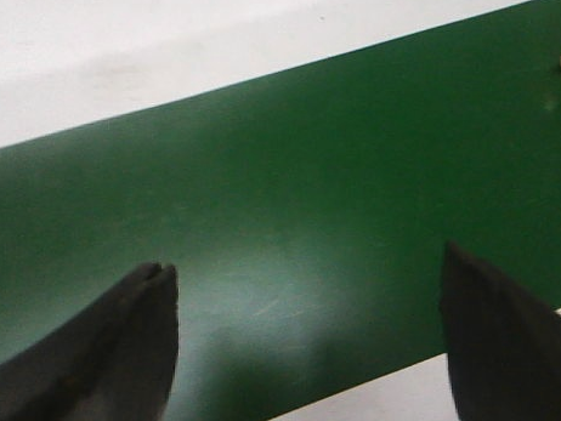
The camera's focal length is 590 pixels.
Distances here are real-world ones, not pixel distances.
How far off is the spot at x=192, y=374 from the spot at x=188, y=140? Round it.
10 cm

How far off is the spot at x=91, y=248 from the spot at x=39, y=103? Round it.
13 cm

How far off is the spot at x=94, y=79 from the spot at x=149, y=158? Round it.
11 cm

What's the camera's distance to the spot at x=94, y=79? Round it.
36 cm

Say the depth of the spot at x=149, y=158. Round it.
28 cm

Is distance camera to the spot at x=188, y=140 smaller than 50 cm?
Yes

